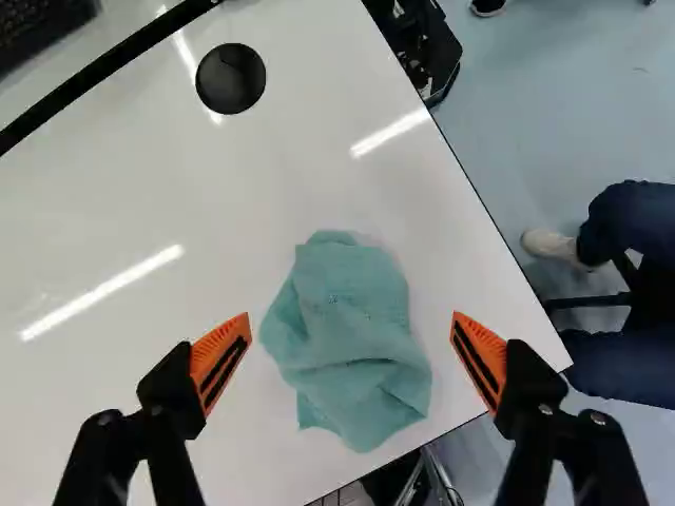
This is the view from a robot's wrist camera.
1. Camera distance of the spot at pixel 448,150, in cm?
30.2 cm
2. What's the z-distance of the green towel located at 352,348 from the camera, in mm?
234 mm
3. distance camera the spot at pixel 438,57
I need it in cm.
92.5 cm
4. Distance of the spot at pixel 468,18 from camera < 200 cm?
yes
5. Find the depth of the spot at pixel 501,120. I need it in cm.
104.4 cm
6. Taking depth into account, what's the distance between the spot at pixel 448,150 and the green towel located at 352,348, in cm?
25.4 cm
